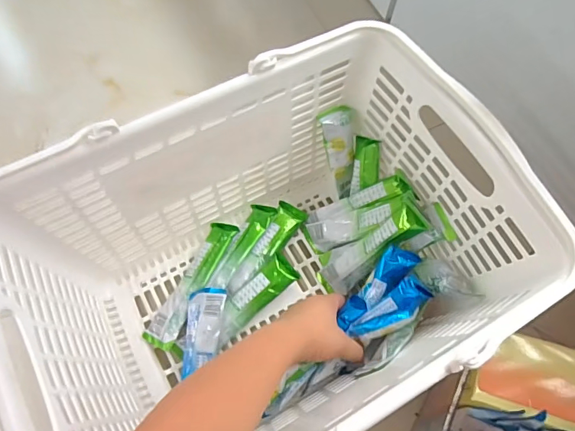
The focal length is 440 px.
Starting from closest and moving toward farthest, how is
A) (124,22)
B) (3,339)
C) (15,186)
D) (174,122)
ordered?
(3,339) < (15,186) < (174,122) < (124,22)

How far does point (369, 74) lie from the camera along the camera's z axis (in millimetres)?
479

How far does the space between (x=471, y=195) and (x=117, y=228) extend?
0.364m

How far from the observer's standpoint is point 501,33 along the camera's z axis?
0.553m

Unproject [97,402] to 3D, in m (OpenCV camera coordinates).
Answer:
(-0.173, 0.170, 0.405)

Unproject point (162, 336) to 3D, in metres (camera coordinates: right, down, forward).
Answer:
(-0.143, 0.139, 0.509)

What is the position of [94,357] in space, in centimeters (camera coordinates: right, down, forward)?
(-19.4, 14.3, 44.7)

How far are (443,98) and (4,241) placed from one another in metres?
0.408

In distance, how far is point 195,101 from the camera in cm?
40.7

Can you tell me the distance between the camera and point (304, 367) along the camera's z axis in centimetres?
46.0

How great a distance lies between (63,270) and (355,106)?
36.3cm

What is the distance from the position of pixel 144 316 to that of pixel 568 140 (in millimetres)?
552

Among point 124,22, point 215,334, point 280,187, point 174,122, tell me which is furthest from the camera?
point 124,22

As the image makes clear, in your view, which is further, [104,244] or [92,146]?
[104,244]

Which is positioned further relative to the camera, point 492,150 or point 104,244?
point 104,244

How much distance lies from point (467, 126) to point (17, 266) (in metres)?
0.418

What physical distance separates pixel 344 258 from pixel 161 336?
232 millimetres

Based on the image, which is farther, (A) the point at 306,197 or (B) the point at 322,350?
(A) the point at 306,197

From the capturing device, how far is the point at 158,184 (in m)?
0.455

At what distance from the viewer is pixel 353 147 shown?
20.81 inches

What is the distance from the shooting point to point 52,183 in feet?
1.263

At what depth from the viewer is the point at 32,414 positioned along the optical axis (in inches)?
12.14

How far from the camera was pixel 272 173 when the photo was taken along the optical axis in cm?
55.4
